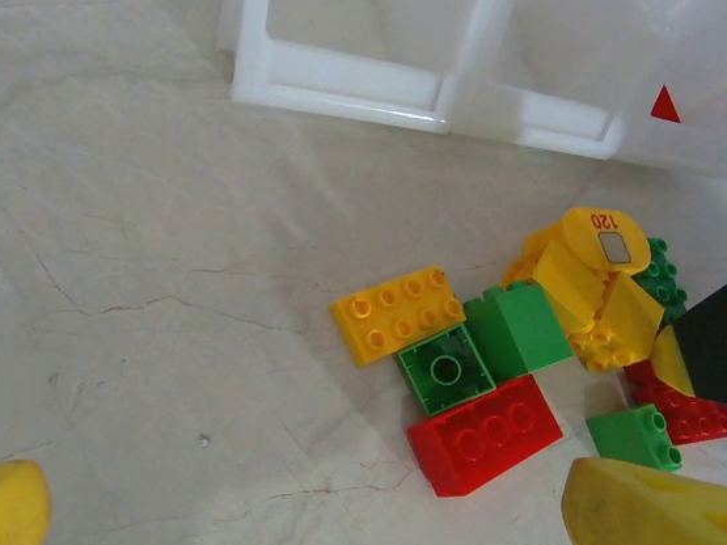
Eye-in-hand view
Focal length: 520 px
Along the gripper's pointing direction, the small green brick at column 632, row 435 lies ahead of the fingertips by 4.9 in.
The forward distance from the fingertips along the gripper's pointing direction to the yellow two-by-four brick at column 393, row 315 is 5.6 in.
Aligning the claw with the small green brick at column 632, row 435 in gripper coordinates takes 6.3 in to the right and 3.9 in down.
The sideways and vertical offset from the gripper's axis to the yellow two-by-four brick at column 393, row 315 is 1.7 in to the right and 1.6 in down.
